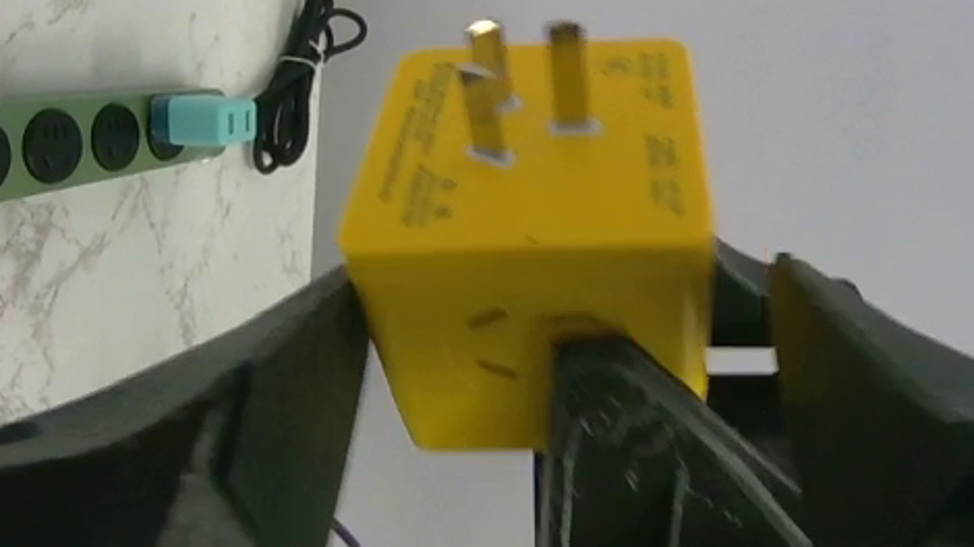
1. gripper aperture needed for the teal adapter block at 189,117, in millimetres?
30 mm, roughly.
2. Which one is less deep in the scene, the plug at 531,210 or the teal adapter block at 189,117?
Should be the plug.
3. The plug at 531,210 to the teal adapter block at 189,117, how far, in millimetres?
Roughly 396 mm.
